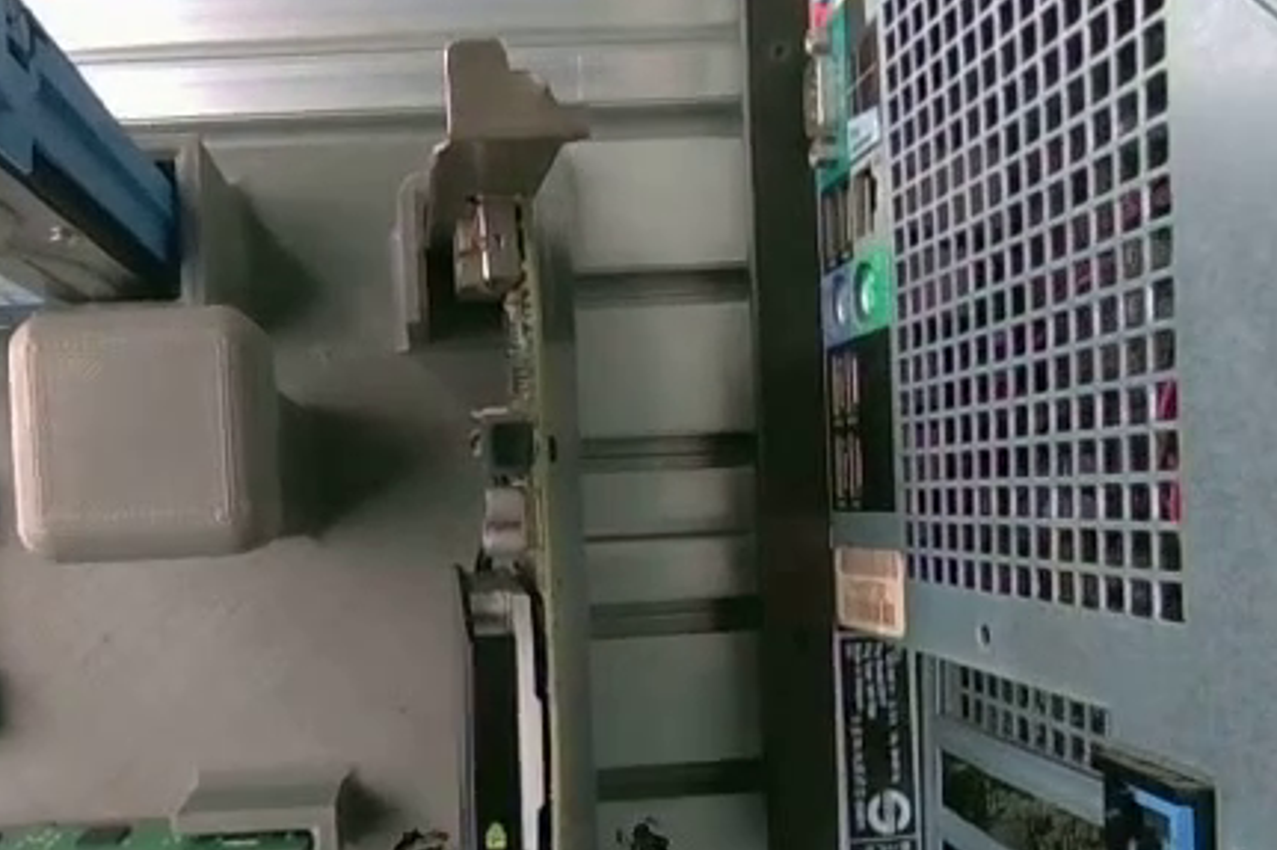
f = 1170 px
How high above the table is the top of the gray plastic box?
Approx. 14.7 cm.

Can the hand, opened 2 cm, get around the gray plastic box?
No.

